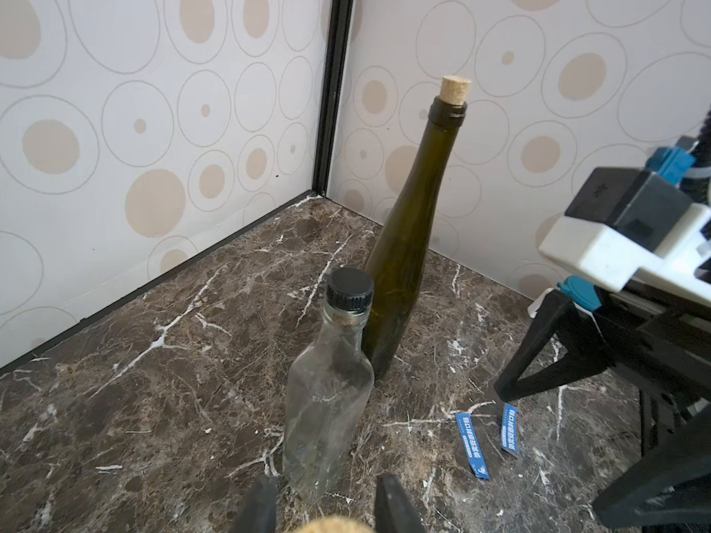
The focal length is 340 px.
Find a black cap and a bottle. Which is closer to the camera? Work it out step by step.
Black cap: pixel (348, 283), depth: about 20.0 cm
Bottle: pixel (332, 374), depth: about 23.9 cm
Comparison: 20.0 < 23.9
Closer: black cap
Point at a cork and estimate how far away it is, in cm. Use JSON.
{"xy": [456, 87], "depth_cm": 26.2}
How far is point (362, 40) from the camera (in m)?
0.671
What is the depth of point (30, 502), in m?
0.334
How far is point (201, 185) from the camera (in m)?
0.597
